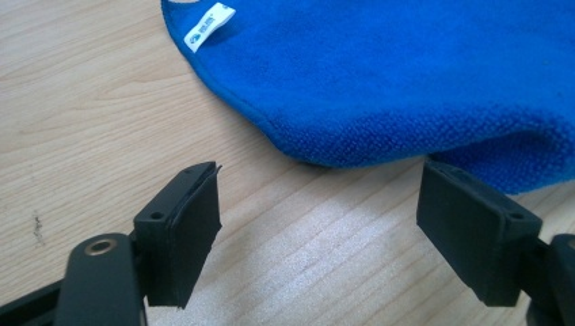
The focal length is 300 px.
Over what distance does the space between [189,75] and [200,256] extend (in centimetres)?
12.2

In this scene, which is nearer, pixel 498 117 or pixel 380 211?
pixel 498 117

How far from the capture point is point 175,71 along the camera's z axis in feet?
0.568

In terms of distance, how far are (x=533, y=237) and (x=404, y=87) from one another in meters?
0.097

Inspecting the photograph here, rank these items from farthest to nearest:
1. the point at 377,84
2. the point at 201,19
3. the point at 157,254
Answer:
the point at 201,19
the point at 377,84
the point at 157,254

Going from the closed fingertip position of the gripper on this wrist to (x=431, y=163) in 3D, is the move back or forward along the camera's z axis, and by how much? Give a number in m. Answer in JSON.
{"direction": "back", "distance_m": 0.023}

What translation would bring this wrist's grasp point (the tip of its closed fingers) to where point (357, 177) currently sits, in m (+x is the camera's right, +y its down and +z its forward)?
(0.021, -0.001, 0.015)

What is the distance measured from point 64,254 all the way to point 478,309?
0.157 metres

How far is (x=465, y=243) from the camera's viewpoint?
0.075m

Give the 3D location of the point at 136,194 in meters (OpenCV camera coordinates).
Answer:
(-0.068, 0.014, 0.131)

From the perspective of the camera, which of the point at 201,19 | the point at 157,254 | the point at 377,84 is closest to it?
the point at 157,254

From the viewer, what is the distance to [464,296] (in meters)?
0.101

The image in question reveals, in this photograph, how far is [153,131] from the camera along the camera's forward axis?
5.90 inches

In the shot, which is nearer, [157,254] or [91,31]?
[157,254]

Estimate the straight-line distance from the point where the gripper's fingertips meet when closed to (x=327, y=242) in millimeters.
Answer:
24

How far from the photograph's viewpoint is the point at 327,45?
6.79 inches

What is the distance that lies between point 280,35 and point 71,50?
0.137 meters

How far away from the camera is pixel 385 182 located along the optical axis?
12.7 centimetres

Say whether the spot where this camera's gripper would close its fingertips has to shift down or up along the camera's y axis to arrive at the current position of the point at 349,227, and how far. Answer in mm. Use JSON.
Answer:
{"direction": "down", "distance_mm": 18}

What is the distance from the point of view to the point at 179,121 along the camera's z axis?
152mm

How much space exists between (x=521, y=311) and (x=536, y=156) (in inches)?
1.75

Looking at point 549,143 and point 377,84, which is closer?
point 549,143

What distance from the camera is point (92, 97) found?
0.166m

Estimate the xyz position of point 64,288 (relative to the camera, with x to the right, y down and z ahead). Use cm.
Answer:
(-3.9, 2.2, 5.1)

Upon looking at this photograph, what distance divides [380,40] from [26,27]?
243 mm

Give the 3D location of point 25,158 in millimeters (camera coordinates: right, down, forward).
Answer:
(-131, -2, 145)

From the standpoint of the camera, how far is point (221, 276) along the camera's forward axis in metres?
0.110
